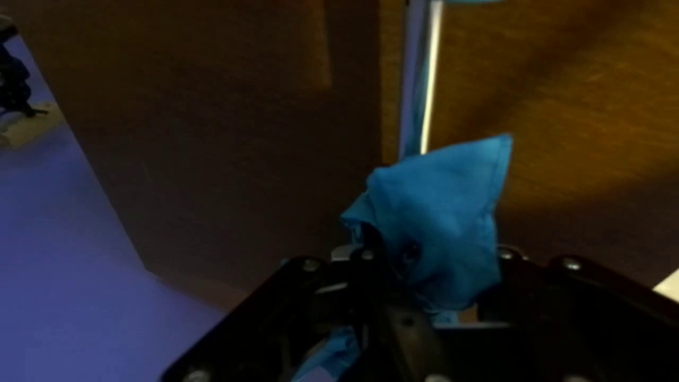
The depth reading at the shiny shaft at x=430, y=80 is 14.0 cm.
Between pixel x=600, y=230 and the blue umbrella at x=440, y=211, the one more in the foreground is the blue umbrella at x=440, y=211.
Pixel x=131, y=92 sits 22.7 cm from the camera.
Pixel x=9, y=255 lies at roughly 44.7 cm from the camera.
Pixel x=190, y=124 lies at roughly 22.3 cm from the camera.
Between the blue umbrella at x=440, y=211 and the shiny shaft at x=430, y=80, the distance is 4.9 cm.
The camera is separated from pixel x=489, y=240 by 12.3 cm.
